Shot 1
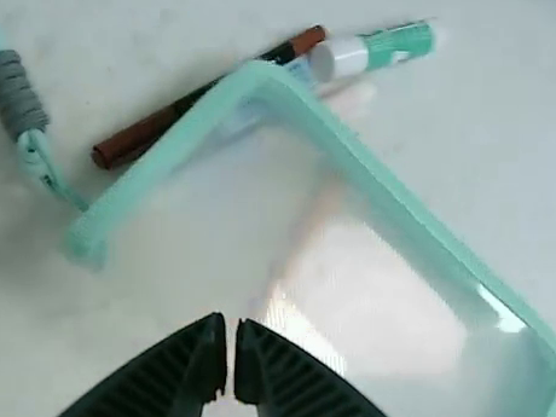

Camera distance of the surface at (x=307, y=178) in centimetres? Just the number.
26.6

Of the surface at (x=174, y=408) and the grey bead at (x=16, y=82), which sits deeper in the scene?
grey bead at (x=16, y=82)

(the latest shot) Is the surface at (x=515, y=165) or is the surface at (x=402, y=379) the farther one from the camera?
surface at (x=515, y=165)

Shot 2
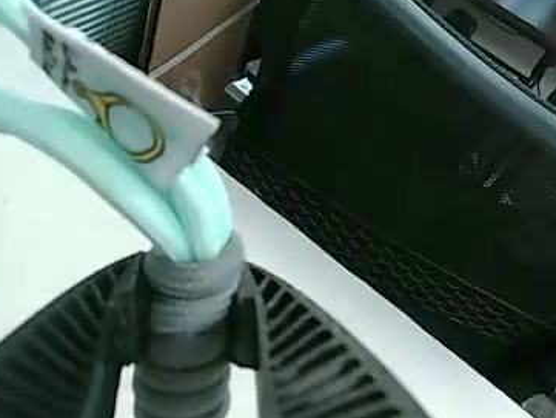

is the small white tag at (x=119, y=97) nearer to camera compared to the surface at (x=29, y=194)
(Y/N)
Y

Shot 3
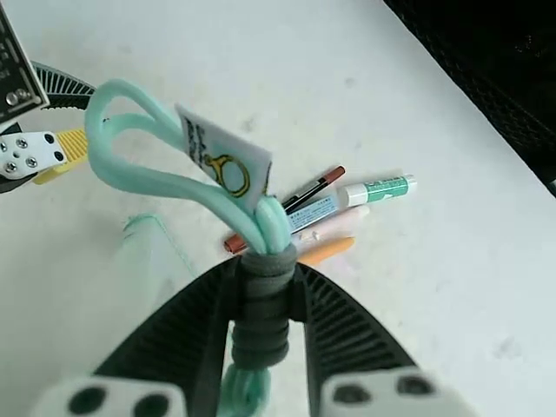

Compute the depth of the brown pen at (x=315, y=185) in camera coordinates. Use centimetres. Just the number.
36.3

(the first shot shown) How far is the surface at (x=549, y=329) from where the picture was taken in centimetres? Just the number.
29.1

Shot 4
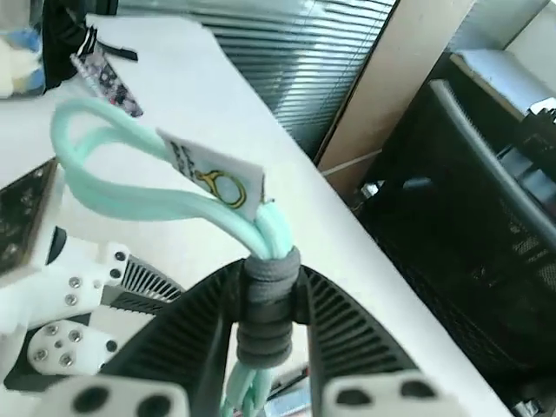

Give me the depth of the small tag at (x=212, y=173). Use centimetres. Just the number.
11.1

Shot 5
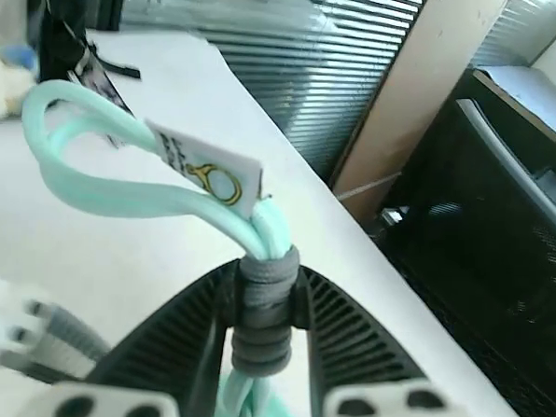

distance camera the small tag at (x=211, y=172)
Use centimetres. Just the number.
11.2

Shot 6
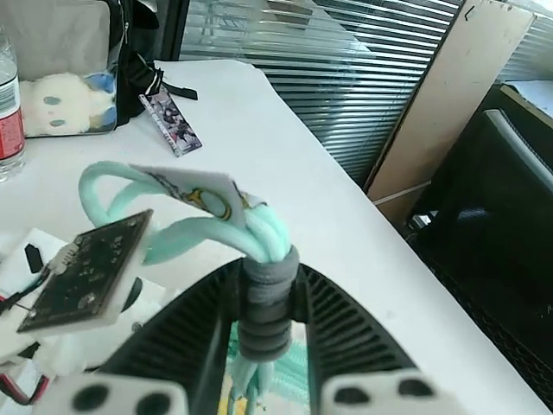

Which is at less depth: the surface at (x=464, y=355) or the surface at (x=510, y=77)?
surface at (x=464, y=355)

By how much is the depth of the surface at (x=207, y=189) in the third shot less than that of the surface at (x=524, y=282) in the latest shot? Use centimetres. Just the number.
46.7

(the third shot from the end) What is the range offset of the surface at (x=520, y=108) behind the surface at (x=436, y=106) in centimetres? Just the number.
78.5

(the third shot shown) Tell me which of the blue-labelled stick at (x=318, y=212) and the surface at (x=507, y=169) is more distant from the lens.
surface at (x=507, y=169)

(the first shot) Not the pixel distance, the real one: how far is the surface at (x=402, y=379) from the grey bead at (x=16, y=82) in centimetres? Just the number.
20.9

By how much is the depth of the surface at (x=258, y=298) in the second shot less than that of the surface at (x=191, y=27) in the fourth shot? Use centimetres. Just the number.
62.5

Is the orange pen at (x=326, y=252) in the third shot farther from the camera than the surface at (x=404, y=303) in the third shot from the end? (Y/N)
N

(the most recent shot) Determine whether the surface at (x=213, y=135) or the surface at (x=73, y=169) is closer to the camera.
surface at (x=73, y=169)

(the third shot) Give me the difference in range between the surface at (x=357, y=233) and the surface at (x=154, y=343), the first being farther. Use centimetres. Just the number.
28.2

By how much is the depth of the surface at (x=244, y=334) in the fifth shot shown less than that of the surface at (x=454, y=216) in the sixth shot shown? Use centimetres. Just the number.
56.5

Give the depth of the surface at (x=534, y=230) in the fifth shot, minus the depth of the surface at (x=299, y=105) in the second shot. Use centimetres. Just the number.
-19.7

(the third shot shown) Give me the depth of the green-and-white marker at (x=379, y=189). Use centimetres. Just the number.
37.1

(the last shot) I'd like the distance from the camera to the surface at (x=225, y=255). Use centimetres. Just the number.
46.6

